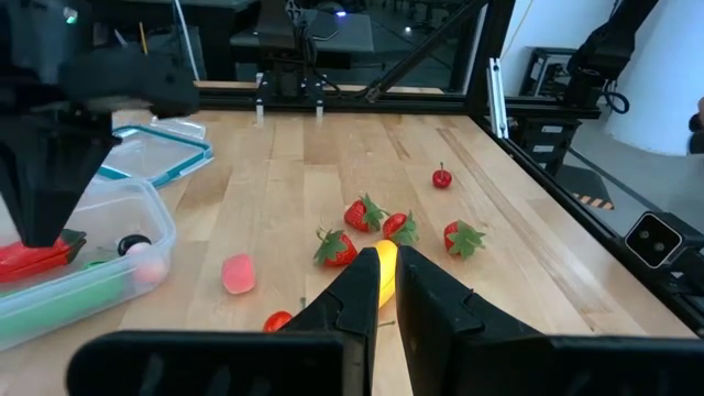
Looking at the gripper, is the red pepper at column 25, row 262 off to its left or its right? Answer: Left.
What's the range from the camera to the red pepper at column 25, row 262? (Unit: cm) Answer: Approximately 28 cm.
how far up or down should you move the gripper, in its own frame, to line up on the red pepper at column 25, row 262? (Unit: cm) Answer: 9 cm down.
